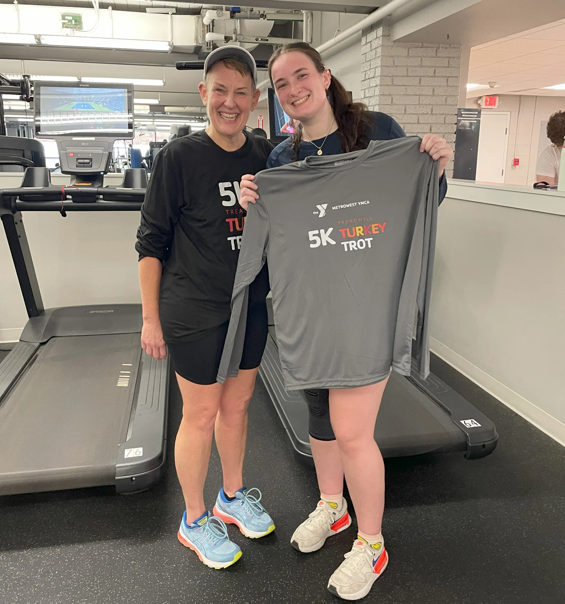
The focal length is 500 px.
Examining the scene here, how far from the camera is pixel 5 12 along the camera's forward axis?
6.80 metres

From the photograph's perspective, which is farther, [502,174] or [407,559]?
[502,174]

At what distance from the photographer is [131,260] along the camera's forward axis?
4.00 meters

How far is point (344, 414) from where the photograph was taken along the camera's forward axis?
153 centimetres

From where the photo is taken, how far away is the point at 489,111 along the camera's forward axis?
11.6m

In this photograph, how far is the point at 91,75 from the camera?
366 inches

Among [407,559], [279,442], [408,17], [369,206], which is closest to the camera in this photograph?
[369,206]

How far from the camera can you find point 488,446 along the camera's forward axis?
88.9 inches

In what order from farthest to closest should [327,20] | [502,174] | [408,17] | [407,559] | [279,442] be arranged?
[502,174] → [327,20] → [408,17] → [279,442] → [407,559]

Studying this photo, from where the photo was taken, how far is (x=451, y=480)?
2238mm

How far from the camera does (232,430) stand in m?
1.79

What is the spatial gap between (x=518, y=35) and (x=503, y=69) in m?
2.43

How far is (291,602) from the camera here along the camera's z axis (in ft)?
5.20

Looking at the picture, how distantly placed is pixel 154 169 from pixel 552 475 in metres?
2.18

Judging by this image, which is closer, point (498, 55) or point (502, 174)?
point (498, 55)

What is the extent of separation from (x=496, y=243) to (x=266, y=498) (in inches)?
79.7

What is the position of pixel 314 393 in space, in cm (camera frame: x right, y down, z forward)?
(11, 31, 167)

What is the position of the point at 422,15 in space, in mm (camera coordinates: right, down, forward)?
(1242, -2542, 4387)

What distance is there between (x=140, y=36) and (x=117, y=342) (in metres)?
6.00

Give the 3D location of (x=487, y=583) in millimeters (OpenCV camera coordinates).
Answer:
(689, 946, 1664)

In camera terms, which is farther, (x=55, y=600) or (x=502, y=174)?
(x=502, y=174)

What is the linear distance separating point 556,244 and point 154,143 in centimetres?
508

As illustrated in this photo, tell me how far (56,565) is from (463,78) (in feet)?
17.9
